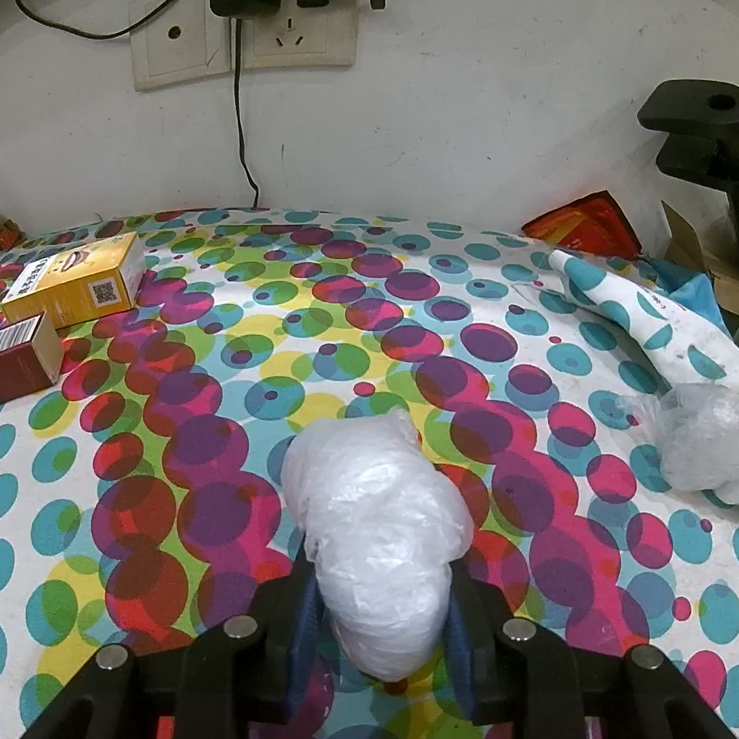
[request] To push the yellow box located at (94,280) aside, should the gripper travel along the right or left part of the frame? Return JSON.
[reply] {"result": "left"}
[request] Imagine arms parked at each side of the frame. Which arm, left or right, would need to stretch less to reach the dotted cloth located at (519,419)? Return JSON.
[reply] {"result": "right"}
